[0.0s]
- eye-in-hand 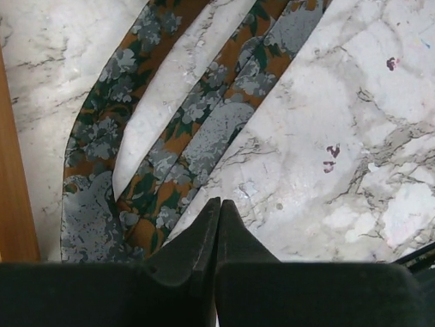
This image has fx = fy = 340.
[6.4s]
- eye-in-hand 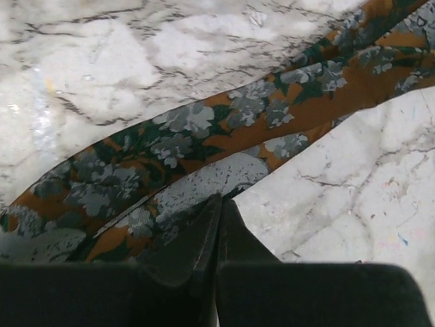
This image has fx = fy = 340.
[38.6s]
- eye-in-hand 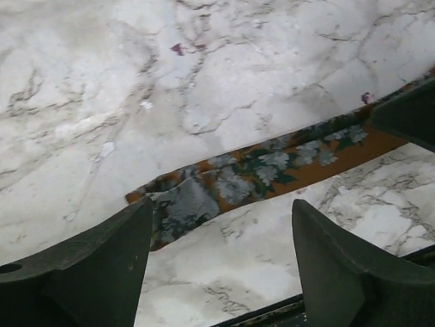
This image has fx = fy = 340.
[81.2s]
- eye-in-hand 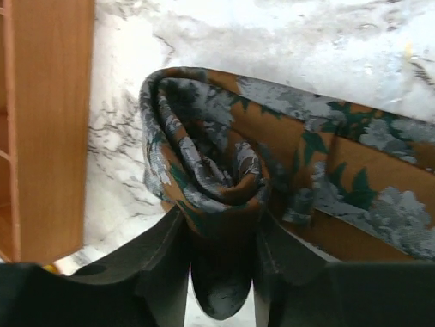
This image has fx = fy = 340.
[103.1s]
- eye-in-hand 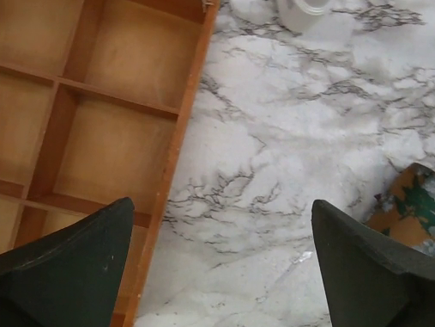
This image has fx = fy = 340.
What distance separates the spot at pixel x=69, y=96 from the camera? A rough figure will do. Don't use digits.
twenty-five centimetres
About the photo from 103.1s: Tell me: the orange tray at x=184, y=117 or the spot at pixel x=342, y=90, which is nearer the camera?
the orange tray at x=184, y=117
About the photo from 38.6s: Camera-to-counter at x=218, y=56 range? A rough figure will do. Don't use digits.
twenty-five centimetres
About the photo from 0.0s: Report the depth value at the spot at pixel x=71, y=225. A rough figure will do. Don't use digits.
nineteen centimetres
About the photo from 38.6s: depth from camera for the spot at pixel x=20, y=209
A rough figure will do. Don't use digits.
twenty-four centimetres
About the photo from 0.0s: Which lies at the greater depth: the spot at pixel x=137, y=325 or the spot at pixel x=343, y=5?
the spot at pixel x=343, y=5
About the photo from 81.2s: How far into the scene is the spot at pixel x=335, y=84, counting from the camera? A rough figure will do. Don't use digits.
fourteen centimetres
